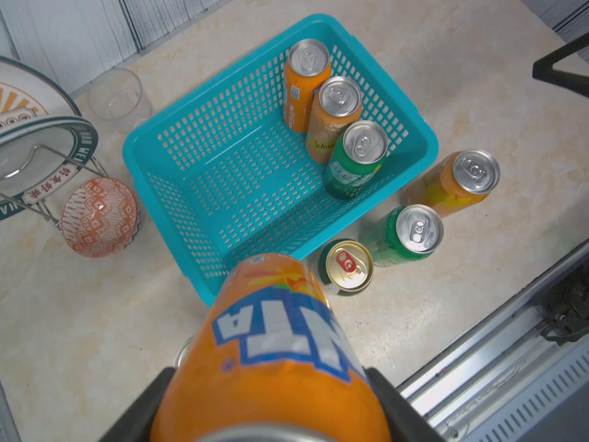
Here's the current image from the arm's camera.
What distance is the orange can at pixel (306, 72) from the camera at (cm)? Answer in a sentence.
Seen from the camera, the orange can at pixel (306, 72) lies at a depth of 32.5 centimeters.
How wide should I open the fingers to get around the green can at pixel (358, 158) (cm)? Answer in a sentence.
The green can at pixel (358, 158) is approximately 6.0 centimeters in width.
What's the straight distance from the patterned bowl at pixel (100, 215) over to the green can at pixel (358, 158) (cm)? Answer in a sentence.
The segment joining the patterned bowl at pixel (100, 215) and the green can at pixel (358, 158) has a length of 40.7 centimeters.
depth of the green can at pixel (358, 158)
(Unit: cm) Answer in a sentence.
Looking through the camera, the green can at pixel (358, 158) is about 30.2 centimeters away.
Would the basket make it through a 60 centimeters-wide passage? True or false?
True.
